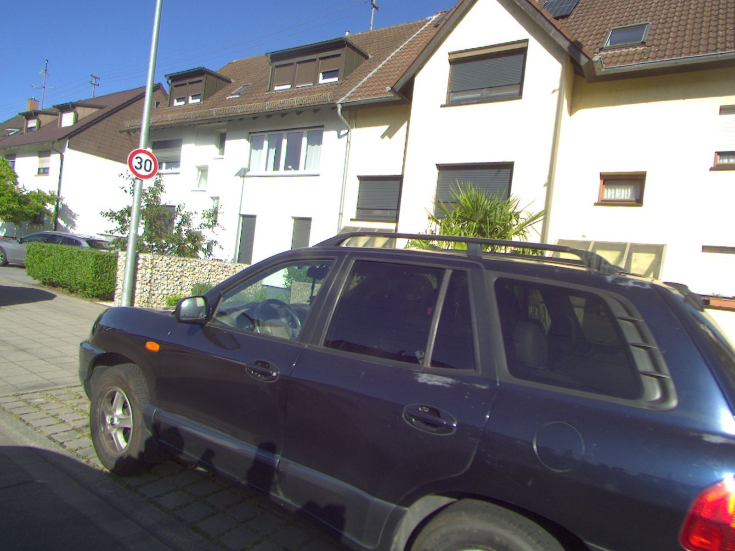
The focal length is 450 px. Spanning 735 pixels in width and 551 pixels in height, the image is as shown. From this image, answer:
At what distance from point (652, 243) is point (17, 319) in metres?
12.2

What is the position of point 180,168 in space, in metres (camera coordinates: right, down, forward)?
(-7.71, -4.25, 19.47)

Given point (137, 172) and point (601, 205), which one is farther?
point (601, 205)

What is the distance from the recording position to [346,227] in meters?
14.2

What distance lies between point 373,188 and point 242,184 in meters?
5.83

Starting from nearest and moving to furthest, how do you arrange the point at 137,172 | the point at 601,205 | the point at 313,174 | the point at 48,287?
the point at 137,172 < the point at 601,205 < the point at 48,287 < the point at 313,174

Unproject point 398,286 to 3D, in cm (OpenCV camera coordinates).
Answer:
(15, 5, 216)

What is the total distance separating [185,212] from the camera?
1567cm

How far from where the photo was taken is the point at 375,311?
222 cm

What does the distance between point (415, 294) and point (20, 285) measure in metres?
14.2

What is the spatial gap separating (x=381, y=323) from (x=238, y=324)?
3.55 ft

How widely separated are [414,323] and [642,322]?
898mm

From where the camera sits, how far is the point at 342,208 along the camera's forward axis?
46.8 feet

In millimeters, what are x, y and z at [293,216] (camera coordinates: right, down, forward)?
(-2497, -1939, 15651)

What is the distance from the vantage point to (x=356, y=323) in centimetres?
215

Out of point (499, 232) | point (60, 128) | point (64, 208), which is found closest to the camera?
point (499, 232)

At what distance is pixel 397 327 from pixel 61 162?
29856 mm

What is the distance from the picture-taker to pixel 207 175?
1849cm

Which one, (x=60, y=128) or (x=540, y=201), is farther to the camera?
(x=60, y=128)

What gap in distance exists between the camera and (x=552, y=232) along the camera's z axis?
33.7 feet

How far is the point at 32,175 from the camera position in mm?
28128

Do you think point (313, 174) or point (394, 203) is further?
point (313, 174)

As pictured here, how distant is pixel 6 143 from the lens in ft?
100
